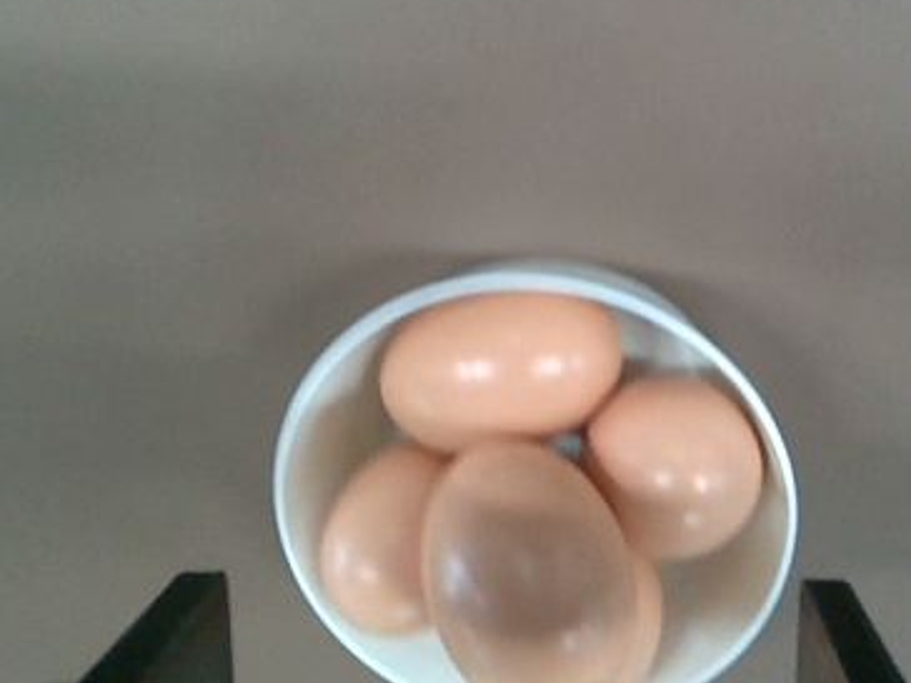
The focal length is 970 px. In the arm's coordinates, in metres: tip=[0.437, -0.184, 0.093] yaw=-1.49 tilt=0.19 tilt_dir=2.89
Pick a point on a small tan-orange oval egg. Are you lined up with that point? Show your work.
Small tan-orange oval egg: pixel (494, 366)
Going straight down, the gripper lands at: (547, 463)
Error right in the image ≈ -0.014 m
Error up in the image ≈ 0.016 m
Image right, in the arm's axes = (cos(yaw), sin(yaw)) = (cos(-1.49), sin(-1.49)) = (0.081, -0.997)
Image up, in the arm's axes = (-sin(yaw), cos(yaw)) = (0.997, 0.081)
Move = error right × image right + error up × image up = -0.014 × (0.081, -0.997) + 0.016 × (0.997, 0.081) = (0.015, 0.015) m
Target = tip + move = (0.437, -0.184) + (0.015, 0.015) = (0.452, -0.169) m
Length of the move = √(0.015² + 0.015²) = 0.021 m
Lined up (within 0.02 m)? 0.021 ≥ 0.02, so no
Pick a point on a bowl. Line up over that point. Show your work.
Bowl: pixel (722, 594)
Going straight down, the gripper lands at: (547, 463)
Error right in the image ≈ 0.039 m
Error up in the image ≈ -0.045 m
Image right, in the arm's axes = (cos(yaw), sin(yaw)) = (cos(-1.49), sin(-1.49)) = (0.081, -0.997)
Image up, in the arm's axes = (-sin(yaw), cos(yaw)) = (0.997, 0.081)
Move = error right × image right + error up × image up = 0.039 × (0.081, -0.997) + (-0.045) × (0.997, 0.081) = (-0.042, -0.043) m
Target = tip + move = (0.437, -0.184) + (-0.042, -0.043) = (0.395, -0.227) m
Length of the move = √((-0.042)² + (-0.043)²) = 0.060 m
Lined up already (within 0.02 m)? 0.060 ≥ 0.02, so no
